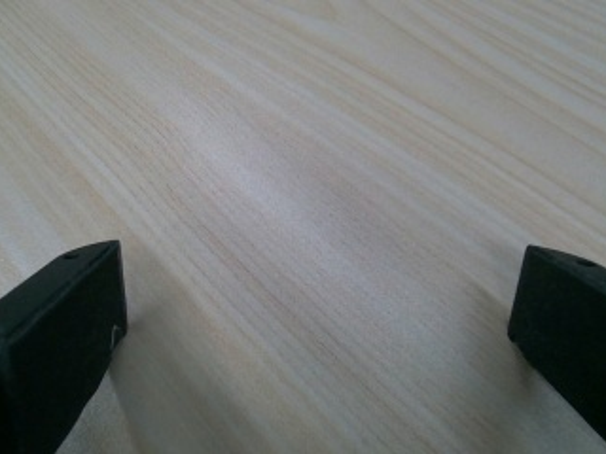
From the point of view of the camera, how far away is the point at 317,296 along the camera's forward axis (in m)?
0.102

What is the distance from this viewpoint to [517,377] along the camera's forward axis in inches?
3.77

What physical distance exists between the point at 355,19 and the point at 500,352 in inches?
4.72

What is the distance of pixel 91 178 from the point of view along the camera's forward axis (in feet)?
0.373

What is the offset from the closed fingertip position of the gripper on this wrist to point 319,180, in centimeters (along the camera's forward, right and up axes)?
(0.4, 0.3, 2.0)

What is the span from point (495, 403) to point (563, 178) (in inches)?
2.70

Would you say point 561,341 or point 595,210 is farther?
point 595,210

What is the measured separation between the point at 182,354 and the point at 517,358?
0.077 metres

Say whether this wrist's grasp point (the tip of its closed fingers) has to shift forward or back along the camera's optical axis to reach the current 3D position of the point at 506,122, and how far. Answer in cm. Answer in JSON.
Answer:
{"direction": "forward", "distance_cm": 1.9}

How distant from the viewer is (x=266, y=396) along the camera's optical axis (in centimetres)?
9.0

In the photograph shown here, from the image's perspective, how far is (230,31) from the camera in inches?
5.69

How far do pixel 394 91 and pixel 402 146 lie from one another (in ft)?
0.073

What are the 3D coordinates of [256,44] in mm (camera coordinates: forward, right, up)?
(142, -16, 64)

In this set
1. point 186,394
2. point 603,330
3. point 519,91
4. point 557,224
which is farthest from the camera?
point 519,91

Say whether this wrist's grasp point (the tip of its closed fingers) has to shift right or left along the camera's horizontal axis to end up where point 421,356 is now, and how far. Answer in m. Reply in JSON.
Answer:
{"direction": "right", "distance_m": 0.026}

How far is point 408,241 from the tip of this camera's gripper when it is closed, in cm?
2.6

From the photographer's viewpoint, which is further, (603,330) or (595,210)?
(595,210)

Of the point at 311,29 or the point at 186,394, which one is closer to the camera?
the point at 186,394

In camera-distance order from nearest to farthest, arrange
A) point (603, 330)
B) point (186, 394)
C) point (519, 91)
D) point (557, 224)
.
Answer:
point (603, 330)
point (186, 394)
point (557, 224)
point (519, 91)

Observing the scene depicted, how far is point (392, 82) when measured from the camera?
0.448 ft

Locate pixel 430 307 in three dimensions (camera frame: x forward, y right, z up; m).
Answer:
(0.102, 0.031, -0.020)

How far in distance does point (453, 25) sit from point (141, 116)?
0.114m

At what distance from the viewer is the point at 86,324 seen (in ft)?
0.215

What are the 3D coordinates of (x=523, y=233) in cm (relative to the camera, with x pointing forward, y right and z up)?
(11.3, 5.8, -0.2)

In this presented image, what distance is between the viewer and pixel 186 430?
0.086 meters

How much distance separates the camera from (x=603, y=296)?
0.225 feet

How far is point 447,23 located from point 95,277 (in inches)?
5.78
